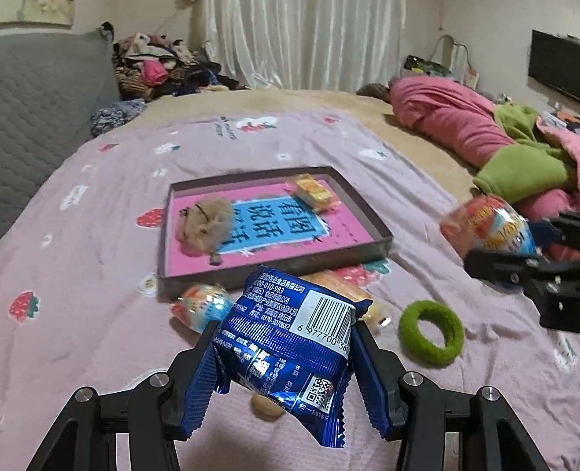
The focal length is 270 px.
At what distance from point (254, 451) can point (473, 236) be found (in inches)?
8.93

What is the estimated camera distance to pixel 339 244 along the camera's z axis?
0.38m

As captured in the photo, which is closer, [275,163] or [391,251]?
[391,251]

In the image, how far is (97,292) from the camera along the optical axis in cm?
27.9

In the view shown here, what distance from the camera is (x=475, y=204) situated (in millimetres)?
150

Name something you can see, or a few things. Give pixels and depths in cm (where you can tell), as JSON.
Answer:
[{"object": "green fuzzy ring", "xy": [431, 333]}, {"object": "yellow snack pack", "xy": [315, 191], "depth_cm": 44.3}, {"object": "shallow box tray", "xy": [363, 214], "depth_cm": 43.1}, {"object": "fuzzy brown toy", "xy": [205, 227], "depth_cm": 35.7}, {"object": "blue snack packet", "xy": [293, 341], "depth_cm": 9.9}, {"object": "orange packet", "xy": [346, 288]}]

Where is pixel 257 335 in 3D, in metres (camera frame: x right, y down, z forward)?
(-0.013, 0.039, 0.101)

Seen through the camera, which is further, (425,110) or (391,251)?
(425,110)

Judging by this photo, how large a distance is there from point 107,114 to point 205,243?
1103 millimetres

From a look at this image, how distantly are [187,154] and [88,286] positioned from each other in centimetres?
40.4

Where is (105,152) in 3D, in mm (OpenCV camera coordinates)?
(-534, -253, 635)

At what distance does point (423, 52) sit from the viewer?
2.52 m

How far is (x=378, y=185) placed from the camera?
1.752ft

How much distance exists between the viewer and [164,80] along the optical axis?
1433 millimetres

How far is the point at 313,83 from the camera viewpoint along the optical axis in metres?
2.49

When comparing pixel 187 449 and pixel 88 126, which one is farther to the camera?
pixel 88 126

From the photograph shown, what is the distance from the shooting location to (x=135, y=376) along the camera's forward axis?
20.6 cm

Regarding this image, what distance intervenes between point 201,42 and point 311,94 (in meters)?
1.46
